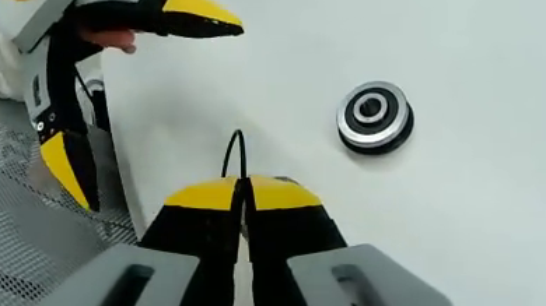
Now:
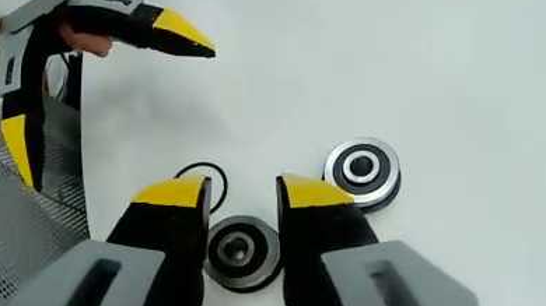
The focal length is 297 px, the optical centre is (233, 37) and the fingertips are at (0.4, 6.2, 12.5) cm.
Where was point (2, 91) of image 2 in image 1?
[34, 115]
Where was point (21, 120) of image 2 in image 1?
[60, 139]
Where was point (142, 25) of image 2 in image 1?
[153, 13]
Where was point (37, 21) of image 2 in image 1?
[50, 31]
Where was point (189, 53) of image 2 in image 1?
[213, 33]
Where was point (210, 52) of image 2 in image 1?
[237, 28]
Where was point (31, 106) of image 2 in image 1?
[67, 121]
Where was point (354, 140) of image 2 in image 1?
[362, 86]
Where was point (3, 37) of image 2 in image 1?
[22, 59]
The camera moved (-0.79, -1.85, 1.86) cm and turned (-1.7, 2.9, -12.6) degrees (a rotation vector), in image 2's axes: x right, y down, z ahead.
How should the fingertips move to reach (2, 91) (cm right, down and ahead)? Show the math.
In image 1: (34, 115)
Lens distortion: too large to triangulate
Estimated depth ≈ 15.8 cm
Right of the camera ≈ -16.1 cm
Down from the camera ≈ 3.8 cm
Offset = (right, down, depth) - fingertips = (-16.1, 3.8, 15.8) - (0.4, 6.2, 12.5) = (-16.5, -2.4, 3.3) cm
Is that point where the fingertips would close? no
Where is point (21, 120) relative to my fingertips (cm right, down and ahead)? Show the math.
In image 1: (60, 139)
Lens distortion: too large to triangulate
Estimated depth ≈ 14.6 cm
Right of the camera ≈ -13.2 cm
Down from the camera ≈ 5.2 cm
Offset = (right, down, depth) - fingertips = (-13.2, 5.2, 14.6) - (0.4, 6.2, 12.5) = (-13.6, -1.0, 2.1) cm
Is that point where the fingertips would close? no
